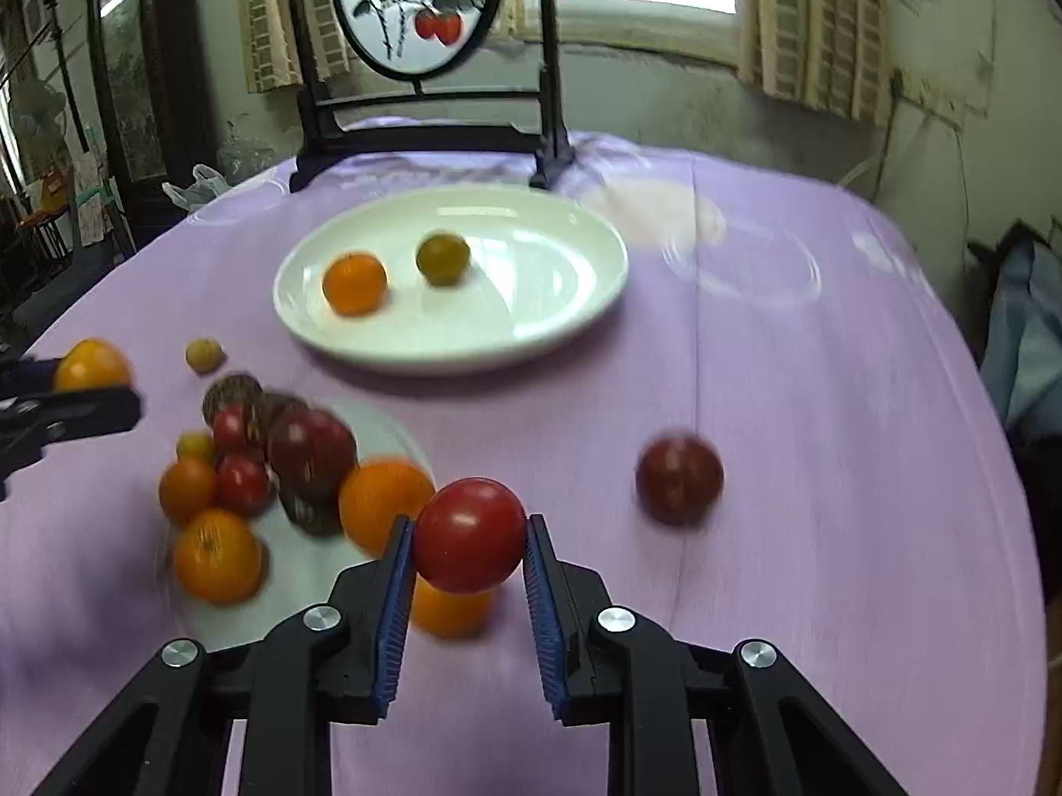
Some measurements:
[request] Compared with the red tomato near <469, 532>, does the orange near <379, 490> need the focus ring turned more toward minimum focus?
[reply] no
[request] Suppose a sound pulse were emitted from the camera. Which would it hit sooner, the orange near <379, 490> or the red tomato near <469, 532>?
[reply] the red tomato
